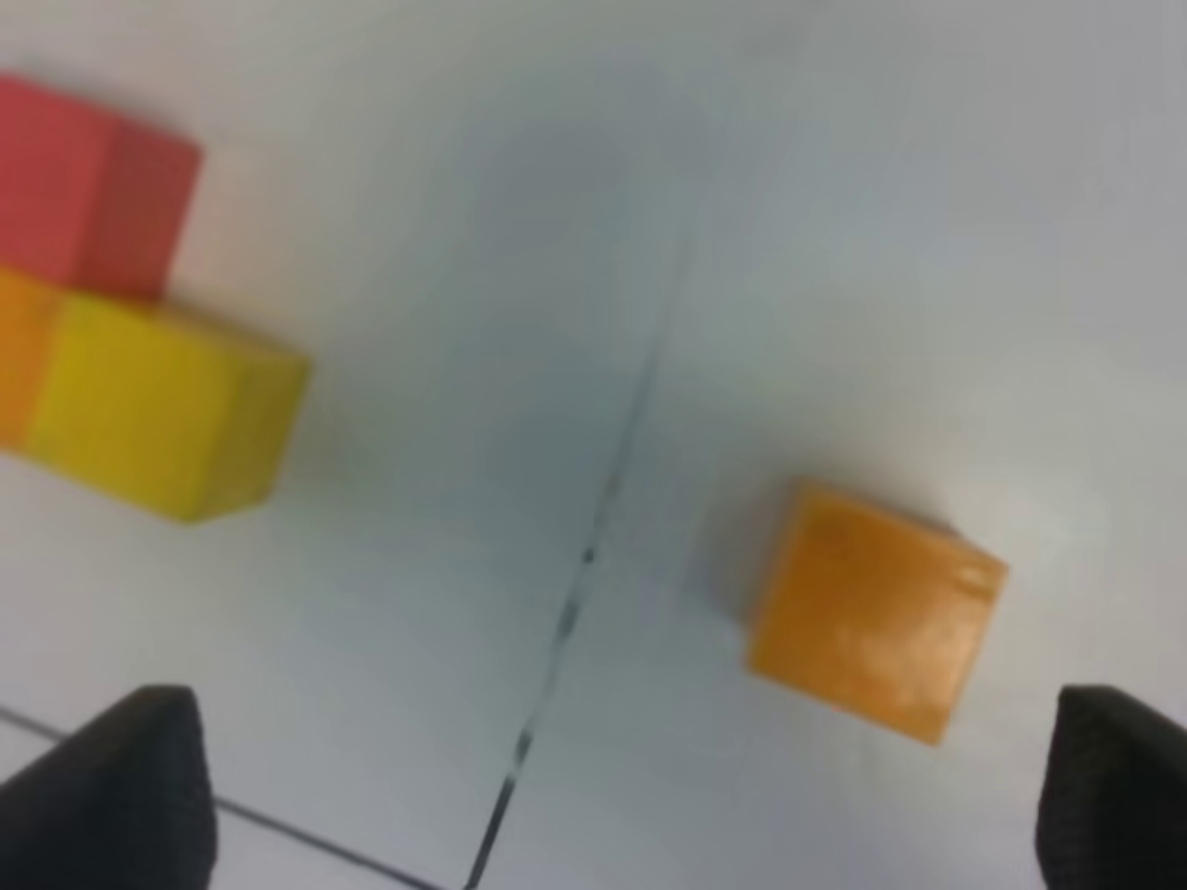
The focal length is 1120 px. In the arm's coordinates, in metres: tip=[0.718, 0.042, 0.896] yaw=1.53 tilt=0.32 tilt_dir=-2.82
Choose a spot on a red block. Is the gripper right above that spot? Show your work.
Red block: at (97, 186)
Where the gripper would land: (687, 505)
Offset right in the image ≈ -0.127 m
Offset up in the image ≈ 0.075 m
Image right, in the arm's axes = (cos(yaw), sin(yaw)) = (cos(1.53), sin(1.53)) = (0.041, 0.999)
Image up, in the arm's axes = (-sin(yaw), cos(yaw)) = (-0.999, 0.041)
Move = offset right · image right + offset up · image up = -0.127 · (0.041, 0.999) + 0.075 · (-0.999, 0.041) = (-0.080, -0.124) m
New position = tip + move = (0.718, 0.042) + (-0.080, -0.124) = (0.638, -0.082) m
Length of the move = √((-0.080)² + (-0.124)²) = 0.148 m
Lined up (within 0.02 m)? 0.148 ≥ 0.02, so no
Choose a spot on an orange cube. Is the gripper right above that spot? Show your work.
Orange cube: at (880, 601)
Where the gripper would land: (687, 505)
Offset right in the image ≈ 0.042 m
Offset up in the image ≈ -0.014 m
Image right, in the arm's axes = (cos(yaw), sin(yaw)) = (cos(1.53), sin(1.53)) = (0.041, 0.999)
Image up, in the arm's axes = (-sin(yaw), cos(yaw)) = (-0.999, 0.041)
Move = offset right · image right + offset up · image up = 0.042 · (0.041, 0.999) + (-0.014) · (-0.999, 0.041) = (0.016, 0.041) m
New position = tip + move = (0.718, 0.042) + (0.016, 0.041) = (0.734, 0.083) m
Length of the move = √(0.016² + 0.041²) = 0.044 m
Lined up (within 0.02 m)? 0.044 ≥ 0.02, so no
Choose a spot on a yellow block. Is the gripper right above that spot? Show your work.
Yellow block: at (167, 408)
Where the gripper would land: (687, 505)
Offset right in the image ≈ -0.109 m
Offset up in the image ≈ 0.027 m
Image right, in the arm's axes = (cos(yaw), sin(yaw)) = (cos(1.53), sin(1.53)) = (0.041, 0.999)
Image up, in the arm's axes = (-sin(yaw), cos(yaw)) = (-0.999, 0.041)
Move = offset right · image right + offset up · image up = -0.109 · (0.041, 0.999) + 0.027 · (-0.999, 0.041) = (-0.031, -0.108) m
New position = tip + move = (0.718, 0.042) + (-0.031, -0.108) = (0.687, -0.066) m
Length of the move = √((-0.031)² + (-0.108)²) = 0.112 m
Lined up (within 0.02 m)? 0.112 ≥ 0.02, so no
